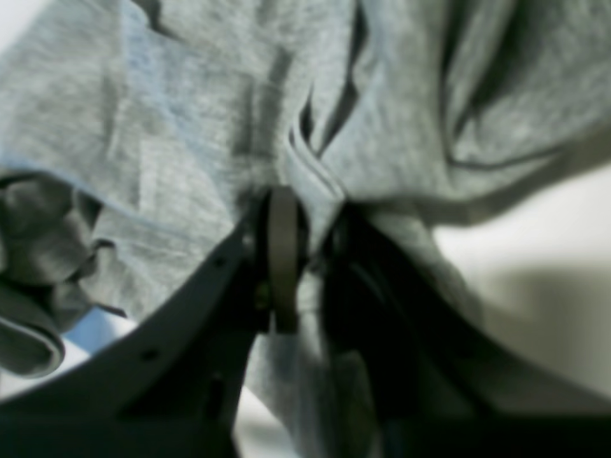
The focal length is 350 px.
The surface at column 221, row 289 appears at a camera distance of 7.4cm.
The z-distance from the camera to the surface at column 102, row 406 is 4.7cm.
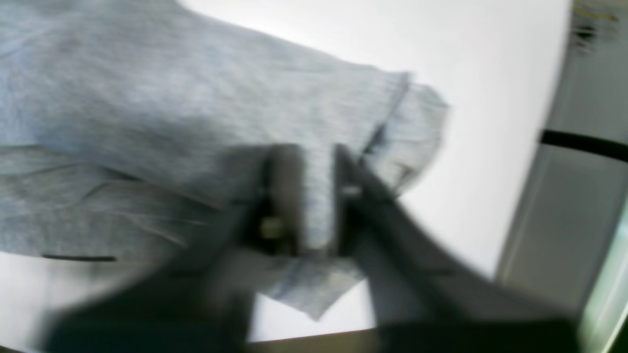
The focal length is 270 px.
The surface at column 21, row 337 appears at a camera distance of 15.9cm.
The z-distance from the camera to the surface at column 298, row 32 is 16.7cm.
